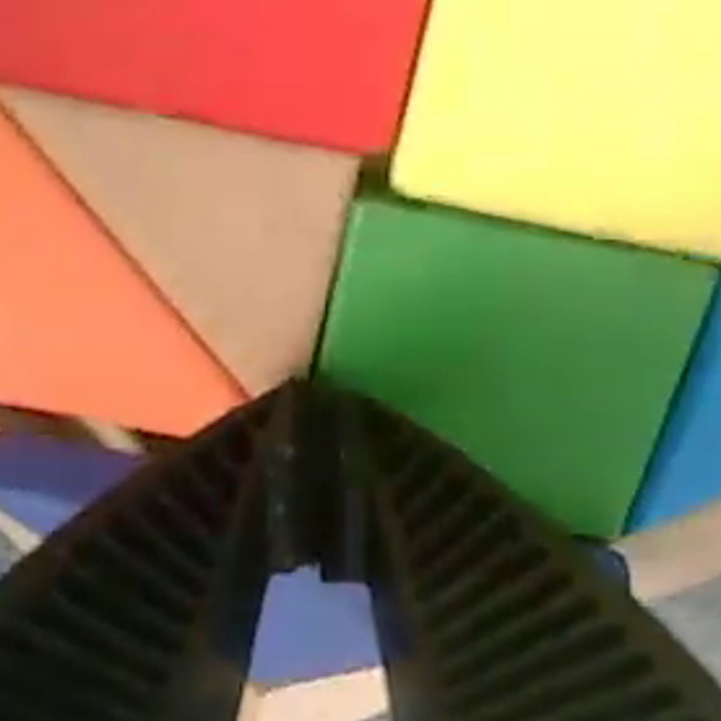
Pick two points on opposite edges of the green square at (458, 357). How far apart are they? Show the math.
Actual size ≈ 3.7 cm
Edges: (327, 329), (670, 403)
Size in pixels = sqrt((670 - 327)^2 + (403 - 329)^2) = 351 px
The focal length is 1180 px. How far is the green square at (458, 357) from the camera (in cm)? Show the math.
Distance from the camera = focal length * actual size / size in pixels = 1180 * 3.7 / 351 = 12.4 cm
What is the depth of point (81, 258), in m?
0.12
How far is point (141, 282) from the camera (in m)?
0.12
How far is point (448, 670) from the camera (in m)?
0.09
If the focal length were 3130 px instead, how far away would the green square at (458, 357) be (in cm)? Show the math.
Distance from the camera = focal length * actual size / size in pixels = 3130 * 3.7 / 351 = 33.0 cm
